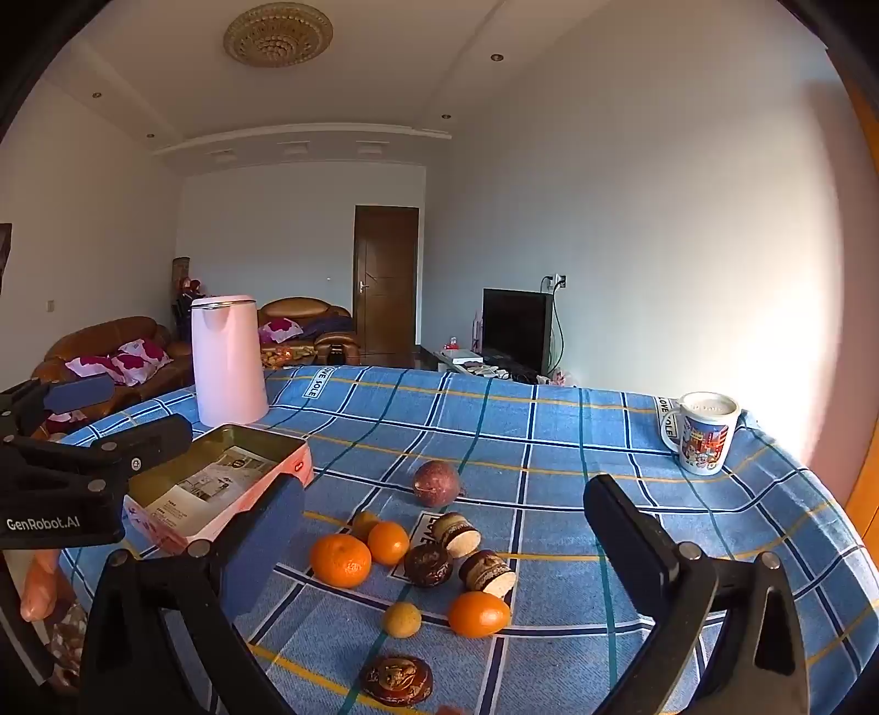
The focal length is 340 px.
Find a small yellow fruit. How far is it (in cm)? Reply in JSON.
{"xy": [401, 619], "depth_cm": 17.6}
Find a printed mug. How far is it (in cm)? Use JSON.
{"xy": [704, 432], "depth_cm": 34.3}
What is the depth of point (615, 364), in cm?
143.1
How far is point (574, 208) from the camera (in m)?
1.57
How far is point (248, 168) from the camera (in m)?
3.33
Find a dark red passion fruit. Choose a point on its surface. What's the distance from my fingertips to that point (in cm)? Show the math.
Where the fingertips would meet: pixel (446, 471), depth ≈ 12.9 cm
Dark red passion fruit: pixel (435, 483), depth ≈ 31.4 cm
Forward = object depth − fingertip depth = 31.4 − 12.9 = 18.5 cm
Right of the fingertips ≈ -0.9 cm
Down from the fingertips ≈ 6.4 cm
Distance = √(forward² + right² + down²) = √(18.5² + (-0.9)² + 6.4²) = 19.6 cm
